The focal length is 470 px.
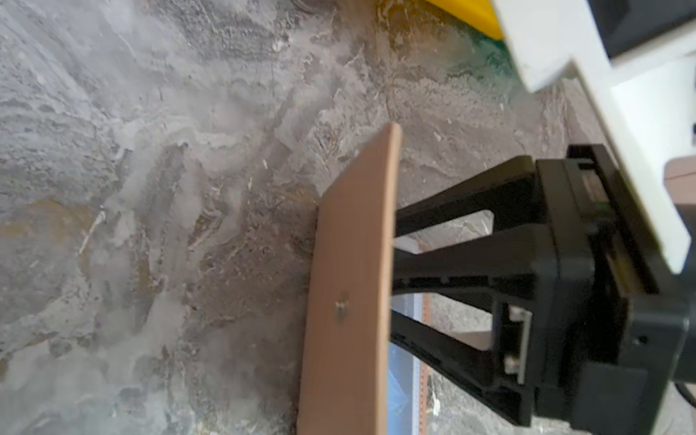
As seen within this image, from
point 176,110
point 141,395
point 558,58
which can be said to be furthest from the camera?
point 176,110

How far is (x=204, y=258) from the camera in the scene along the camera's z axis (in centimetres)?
17.6

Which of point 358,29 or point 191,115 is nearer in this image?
point 191,115

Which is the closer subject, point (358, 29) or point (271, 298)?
point (271, 298)

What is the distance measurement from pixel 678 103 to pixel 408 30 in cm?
18.3

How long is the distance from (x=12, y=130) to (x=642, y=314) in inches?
7.20

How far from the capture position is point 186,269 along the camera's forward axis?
0.557 ft

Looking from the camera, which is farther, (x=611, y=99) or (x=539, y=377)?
(x=539, y=377)

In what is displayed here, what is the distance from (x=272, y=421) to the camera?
185 millimetres

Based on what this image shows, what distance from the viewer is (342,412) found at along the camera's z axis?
14.8cm

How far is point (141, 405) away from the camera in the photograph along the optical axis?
0.499 ft

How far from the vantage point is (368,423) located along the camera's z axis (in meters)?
0.13

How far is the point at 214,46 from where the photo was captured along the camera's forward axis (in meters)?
0.19

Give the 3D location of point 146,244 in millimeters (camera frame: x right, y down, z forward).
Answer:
(-71, 9, 161)

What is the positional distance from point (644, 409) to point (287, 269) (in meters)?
0.13

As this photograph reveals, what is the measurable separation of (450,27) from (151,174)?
0.24 m

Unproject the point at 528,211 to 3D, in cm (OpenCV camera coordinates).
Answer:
(6.9, -0.2, 18.8)

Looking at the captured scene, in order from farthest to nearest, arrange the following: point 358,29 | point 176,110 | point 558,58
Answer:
1. point 358,29
2. point 176,110
3. point 558,58

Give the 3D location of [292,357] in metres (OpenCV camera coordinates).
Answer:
(-0.024, 0.055, 0.196)

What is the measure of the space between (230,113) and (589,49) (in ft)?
0.43

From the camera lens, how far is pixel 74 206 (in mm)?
147

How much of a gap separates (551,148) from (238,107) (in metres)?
0.31

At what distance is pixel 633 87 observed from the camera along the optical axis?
13.1 cm
